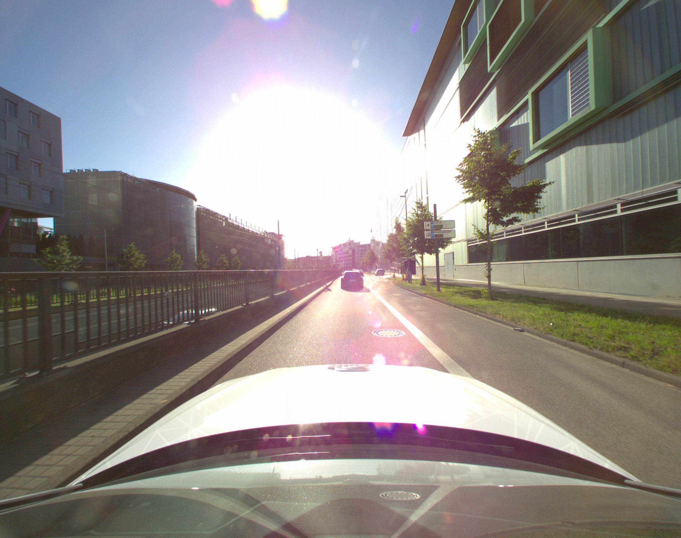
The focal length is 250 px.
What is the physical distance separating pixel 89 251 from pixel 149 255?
1297cm

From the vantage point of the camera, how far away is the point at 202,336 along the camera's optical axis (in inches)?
191

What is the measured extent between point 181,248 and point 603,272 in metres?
80.7

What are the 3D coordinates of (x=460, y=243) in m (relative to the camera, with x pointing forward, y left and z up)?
(25.12, -11.34, 2.28)

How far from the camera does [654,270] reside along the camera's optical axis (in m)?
9.15

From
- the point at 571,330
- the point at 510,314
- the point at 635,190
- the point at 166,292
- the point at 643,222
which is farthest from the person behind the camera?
the point at 643,222

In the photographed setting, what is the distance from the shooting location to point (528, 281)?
1567 centimetres

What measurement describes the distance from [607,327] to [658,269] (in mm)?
6956

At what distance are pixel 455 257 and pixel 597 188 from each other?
15.4 meters

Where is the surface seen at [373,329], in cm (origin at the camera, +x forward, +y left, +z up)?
(649, -72, -155)

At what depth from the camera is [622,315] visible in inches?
249

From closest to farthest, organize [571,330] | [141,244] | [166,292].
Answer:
1. [166,292]
2. [571,330]
3. [141,244]

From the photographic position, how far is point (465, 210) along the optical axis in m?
24.0

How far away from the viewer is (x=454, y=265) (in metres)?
26.7

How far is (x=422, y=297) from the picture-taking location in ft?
44.8

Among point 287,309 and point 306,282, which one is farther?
point 306,282

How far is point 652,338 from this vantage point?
4542 millimetres

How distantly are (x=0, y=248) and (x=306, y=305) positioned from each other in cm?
5322

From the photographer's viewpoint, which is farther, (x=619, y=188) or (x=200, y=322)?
(x=619, y=188)

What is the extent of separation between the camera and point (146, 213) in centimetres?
6007

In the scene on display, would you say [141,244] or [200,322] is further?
[141,244]

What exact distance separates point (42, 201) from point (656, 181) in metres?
64.9

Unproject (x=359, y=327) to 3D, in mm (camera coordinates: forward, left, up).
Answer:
(6725, -382, -1552)
